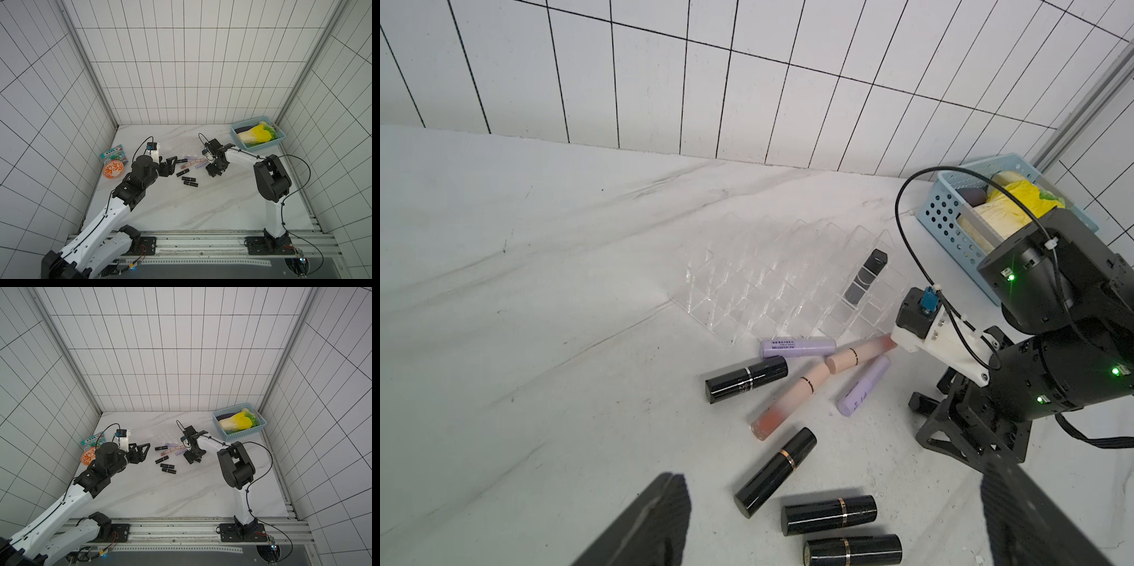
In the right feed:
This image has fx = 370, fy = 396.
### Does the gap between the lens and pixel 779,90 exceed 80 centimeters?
no

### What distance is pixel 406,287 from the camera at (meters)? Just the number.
0.346

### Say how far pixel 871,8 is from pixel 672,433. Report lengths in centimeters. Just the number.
50.6

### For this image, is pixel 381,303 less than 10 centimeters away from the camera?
no

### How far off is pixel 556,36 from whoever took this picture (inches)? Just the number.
16.6

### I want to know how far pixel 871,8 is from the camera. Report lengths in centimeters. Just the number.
44.3

